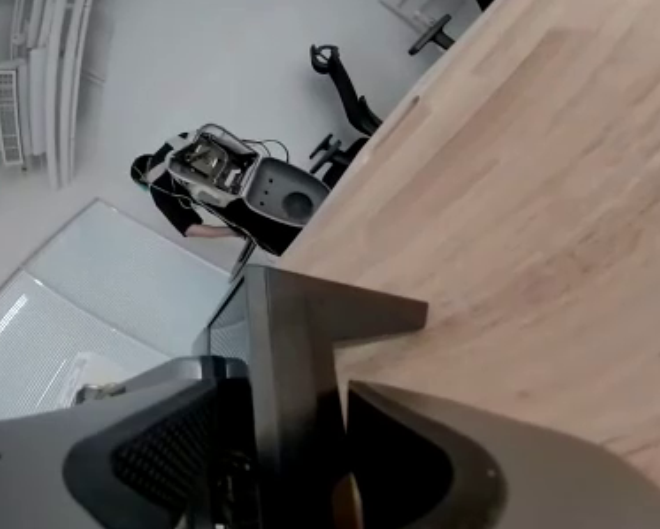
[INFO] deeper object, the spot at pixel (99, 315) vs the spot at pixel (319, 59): spot at pixel (99, 315)
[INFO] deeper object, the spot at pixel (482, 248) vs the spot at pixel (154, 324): spot at pixel (154, 324)
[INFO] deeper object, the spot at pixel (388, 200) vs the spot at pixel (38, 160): spot at pixel (38, 160)
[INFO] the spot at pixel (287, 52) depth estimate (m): 1.50
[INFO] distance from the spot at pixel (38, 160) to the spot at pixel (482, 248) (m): 3.63
